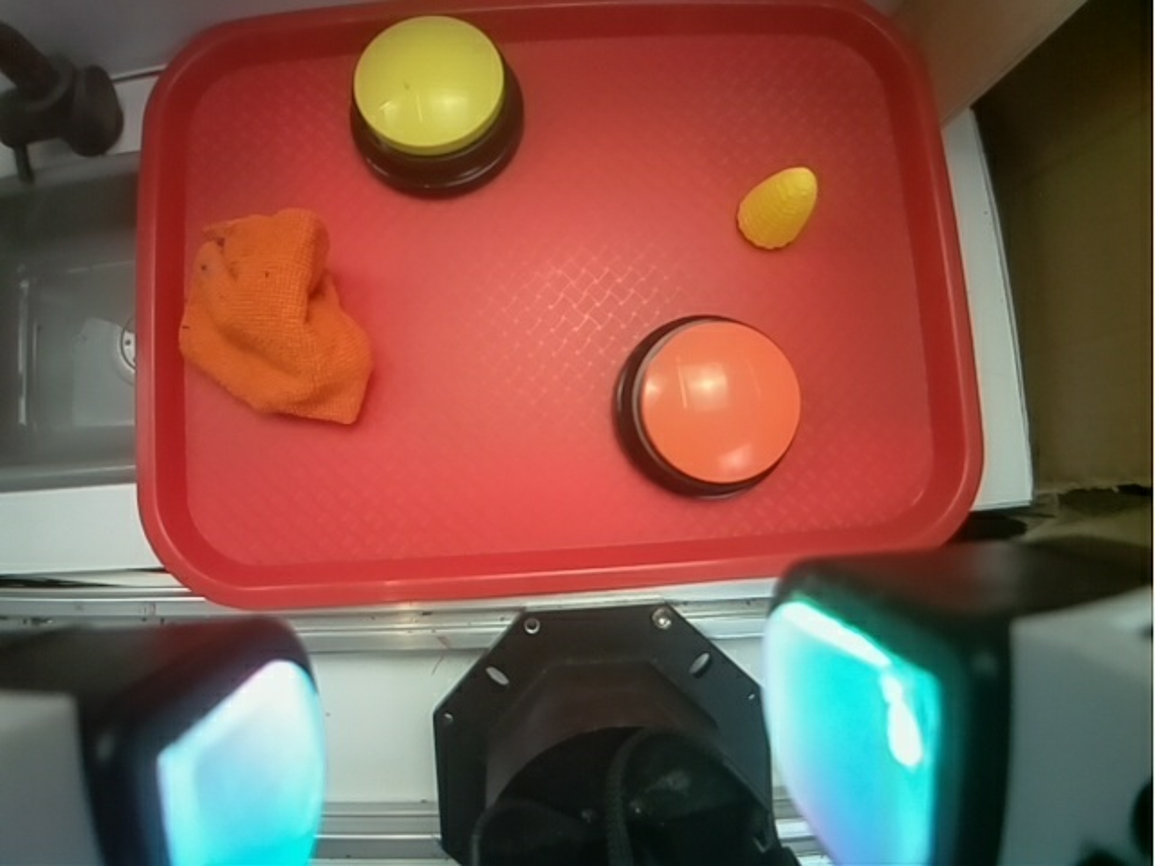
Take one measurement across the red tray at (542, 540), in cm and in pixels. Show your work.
Physical size ≈ 42.0 cm
Edge pixels: (139, 316), (959, 269)
Apparent size = √((959 - 139)² + (316 - 269)²) = 821 px
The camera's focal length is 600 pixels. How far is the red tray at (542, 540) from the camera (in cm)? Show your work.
Distance = focal length · physical size / apparent size = 600 · 42.0 / 821 = 30.7 cm
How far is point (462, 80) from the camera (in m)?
0.279
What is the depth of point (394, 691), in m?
0.298
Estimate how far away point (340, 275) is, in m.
0.304
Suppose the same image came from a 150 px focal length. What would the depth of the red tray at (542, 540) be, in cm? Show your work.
Distance = focal length · physical size / apparent size = 150 · 42.0 / 821 = 7.7 cm
